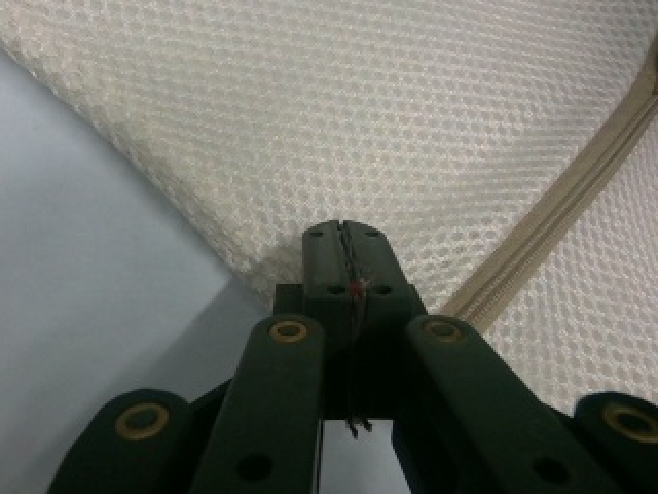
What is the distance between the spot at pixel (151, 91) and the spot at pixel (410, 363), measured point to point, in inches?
roughly 3.7 in

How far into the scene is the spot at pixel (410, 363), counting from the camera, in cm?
The camera is 6.8 cm from the spot at pixel (410, 363).

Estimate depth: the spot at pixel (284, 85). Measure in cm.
Looks like 12.5 cm.

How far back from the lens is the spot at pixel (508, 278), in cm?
Approximately 12.4 cm.

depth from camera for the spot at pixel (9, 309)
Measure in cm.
About 9.2 cm from the camera.

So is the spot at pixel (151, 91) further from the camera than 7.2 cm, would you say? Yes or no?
Yes.

